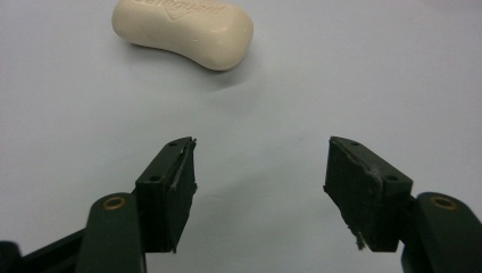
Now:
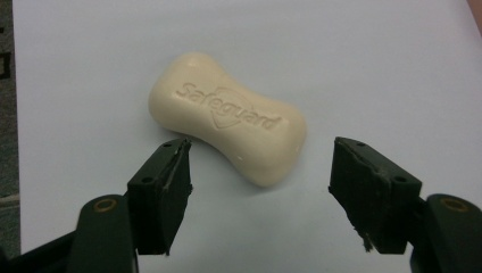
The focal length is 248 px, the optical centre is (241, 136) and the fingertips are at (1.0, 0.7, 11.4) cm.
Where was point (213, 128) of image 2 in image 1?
[168, 21]
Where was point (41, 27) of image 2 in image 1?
out of view
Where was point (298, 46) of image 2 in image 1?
out of view
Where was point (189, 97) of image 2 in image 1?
[145, 1]
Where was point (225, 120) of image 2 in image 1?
[178, 12]
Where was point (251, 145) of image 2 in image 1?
[203, 25]
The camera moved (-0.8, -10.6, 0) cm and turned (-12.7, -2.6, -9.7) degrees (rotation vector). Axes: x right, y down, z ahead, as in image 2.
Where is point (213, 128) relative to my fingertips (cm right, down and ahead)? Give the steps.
In image 1: (168, 21)
Lens distortion: small
With the camera's turn undone = (168, 21) rotated by (12.7, 2.6, 9.7) degrees = (198, -65)
Shift in y = -65 − 128 = -193 px
Pixels from centre = -65 − 136 = -201 px
Depth = (focal length × move down − pixels from centre × move ahead) ÷ shift = (248 × (-10.6) − (-201) × 0) ÷ (-193) = (-2628.8 − 0) ÷ (-193) = -2628.8 ÷ (-193) = 13.6 cm
Right of the camera = (x − centre x) × depth ÷ focal length = (213 − 241) × 13.6 ÷ 248 = -1.5 cm
Down from the camera = (y − centre y) × depth ÷ focal length = (128 − 136) × 13.6 ÷ 248 = -0.4 cm
From the fingertips = (right, down, depth) − fingertips = (-1.5, -0.4, 13.6) − (1.0, 0.7, 11.4) = (-2.5, -1.1, 2.2) cm
If I closed now, would that point be between the fingertips? no
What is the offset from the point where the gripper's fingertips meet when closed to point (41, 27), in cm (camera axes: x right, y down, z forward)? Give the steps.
In image 1: out of view, so can't triangulate
Estimated depth ≈ 16.9 cm
Right of the camera ≈ -13.8 cm
Down from the camera ≈ -7.5 cm
From the fingertips = (right, down, depth) − fingertips = (-13.8, -7.5, 16.9) − (1.0, 0.7, 11.4) = (-14.8, -8.2, 5.5) cm
If I closed now, would that point be between the fingertips? no
